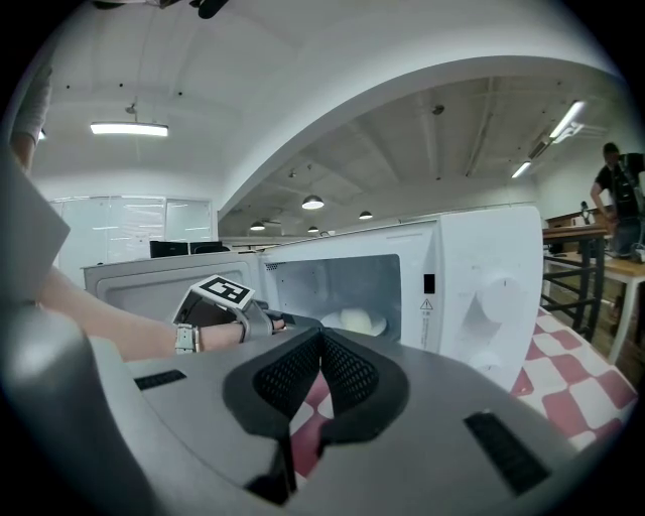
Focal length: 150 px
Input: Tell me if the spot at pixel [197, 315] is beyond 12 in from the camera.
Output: No
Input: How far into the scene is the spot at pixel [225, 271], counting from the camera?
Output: 26.6 cm.
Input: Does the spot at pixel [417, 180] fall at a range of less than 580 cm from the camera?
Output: Yes
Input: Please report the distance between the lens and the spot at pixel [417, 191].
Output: 404.3 cm, roughly.
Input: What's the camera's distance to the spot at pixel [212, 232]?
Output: About 270.9 cm.
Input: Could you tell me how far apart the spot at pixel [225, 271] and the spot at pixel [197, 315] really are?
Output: Just about 14.3 cm.
